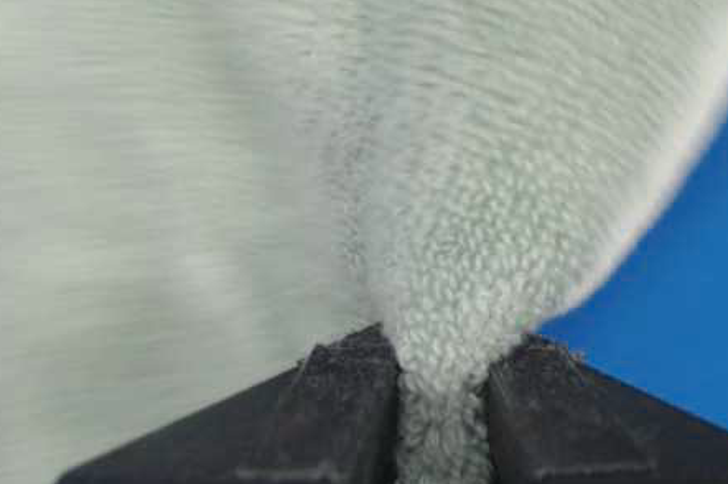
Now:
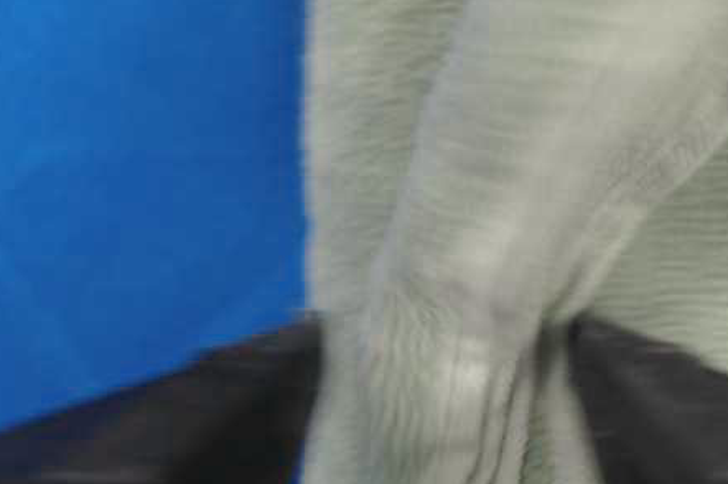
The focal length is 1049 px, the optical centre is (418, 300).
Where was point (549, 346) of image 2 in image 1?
moved
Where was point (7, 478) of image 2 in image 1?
on the gripper
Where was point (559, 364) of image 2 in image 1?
moved
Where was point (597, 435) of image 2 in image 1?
on the gripper
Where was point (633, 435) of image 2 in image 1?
on the gripper
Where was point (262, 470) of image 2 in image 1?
on the gripper
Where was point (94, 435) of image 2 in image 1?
on the gripper
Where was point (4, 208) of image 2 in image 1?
out of view
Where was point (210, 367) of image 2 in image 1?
on the gripper
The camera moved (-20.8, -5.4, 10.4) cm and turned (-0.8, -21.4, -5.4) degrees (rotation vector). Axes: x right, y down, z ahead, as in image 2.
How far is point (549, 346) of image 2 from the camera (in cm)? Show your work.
Match in image 1: it moved, so can't triangulate
Depth by eye ~ 16.6 cm
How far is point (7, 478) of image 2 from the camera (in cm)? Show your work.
Match in image 1: it moves with the camera, so can't triangulate
Depth by eye ~ 9.3 cm
